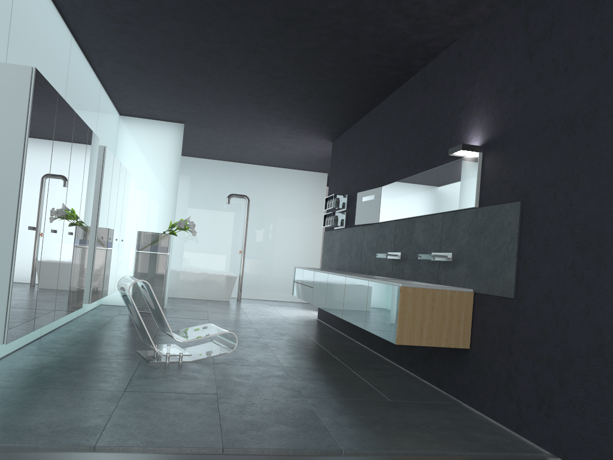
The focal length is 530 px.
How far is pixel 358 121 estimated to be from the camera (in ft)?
31.2

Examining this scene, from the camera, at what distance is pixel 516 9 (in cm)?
474

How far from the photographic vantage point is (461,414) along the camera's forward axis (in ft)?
15.2

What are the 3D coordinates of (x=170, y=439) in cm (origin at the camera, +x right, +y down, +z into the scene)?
(-88, 127, 341)

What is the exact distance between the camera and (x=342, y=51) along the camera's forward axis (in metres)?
6.46

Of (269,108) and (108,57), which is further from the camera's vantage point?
(269,108)

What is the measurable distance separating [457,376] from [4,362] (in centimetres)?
436

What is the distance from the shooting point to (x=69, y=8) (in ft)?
19.4

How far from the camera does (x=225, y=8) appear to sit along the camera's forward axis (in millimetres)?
5591

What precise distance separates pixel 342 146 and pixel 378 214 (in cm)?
307

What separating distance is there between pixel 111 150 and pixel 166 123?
127cm

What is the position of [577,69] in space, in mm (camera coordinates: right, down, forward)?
(1974, -1253, 3859)

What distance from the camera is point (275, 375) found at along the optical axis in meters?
5.54

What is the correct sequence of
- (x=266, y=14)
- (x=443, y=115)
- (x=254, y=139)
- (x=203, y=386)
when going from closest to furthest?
(x=203, y=386) → (x=266, y=14) → (x=443, y=115) → (x=254, y=139)

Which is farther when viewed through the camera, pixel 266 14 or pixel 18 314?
pixel 266 14

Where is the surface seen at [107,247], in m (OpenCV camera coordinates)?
(-3.10, 0.09, 8.27)

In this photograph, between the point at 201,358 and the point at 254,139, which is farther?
the point at 254,139

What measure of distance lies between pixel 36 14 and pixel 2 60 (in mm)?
1007

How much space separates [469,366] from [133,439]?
121 inches

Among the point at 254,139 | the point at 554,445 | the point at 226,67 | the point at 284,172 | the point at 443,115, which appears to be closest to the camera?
the point at 554,445

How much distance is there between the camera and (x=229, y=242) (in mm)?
14744

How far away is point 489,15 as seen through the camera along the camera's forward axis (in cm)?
520

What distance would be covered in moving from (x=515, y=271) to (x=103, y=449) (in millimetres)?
3316
